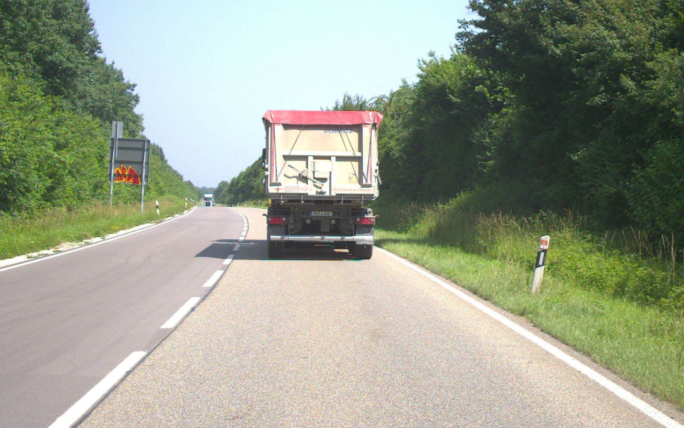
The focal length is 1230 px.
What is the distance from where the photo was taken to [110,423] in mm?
8088

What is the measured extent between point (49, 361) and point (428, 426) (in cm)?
418

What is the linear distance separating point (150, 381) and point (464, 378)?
8.43ft

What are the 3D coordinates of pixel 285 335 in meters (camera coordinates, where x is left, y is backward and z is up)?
(0.60, -13.16, -1.29)

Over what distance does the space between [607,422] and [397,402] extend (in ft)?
5.11

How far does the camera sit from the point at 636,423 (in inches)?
327

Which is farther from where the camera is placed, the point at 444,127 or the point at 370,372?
the point at 444,127

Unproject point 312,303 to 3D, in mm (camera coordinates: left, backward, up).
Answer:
(403, -16891, -1229)

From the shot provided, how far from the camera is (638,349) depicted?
11134 mm

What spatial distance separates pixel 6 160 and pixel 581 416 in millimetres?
34142

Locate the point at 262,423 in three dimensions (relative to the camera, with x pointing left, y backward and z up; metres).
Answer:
(0.52, -8.08, -1.37)

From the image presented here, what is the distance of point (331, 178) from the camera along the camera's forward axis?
26.6 m

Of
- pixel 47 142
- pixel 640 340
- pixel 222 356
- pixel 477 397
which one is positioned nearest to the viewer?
pixel 477 397

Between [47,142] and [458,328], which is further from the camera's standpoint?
[47,142]

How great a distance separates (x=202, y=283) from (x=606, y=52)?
1379cm

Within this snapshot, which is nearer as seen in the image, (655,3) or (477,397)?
(477,397)

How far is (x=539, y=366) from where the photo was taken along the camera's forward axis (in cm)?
1099

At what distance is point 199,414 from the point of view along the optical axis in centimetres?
845

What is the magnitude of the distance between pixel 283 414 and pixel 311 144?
61.0 ft

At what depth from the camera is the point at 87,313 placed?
1508cm

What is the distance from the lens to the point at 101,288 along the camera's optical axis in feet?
60.8

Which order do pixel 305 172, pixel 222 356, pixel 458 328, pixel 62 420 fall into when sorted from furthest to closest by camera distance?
1. pixel 305 172
2. pixel 458 328
3. pixel 222 356
4. pixel 62 420

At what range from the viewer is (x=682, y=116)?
2704cm
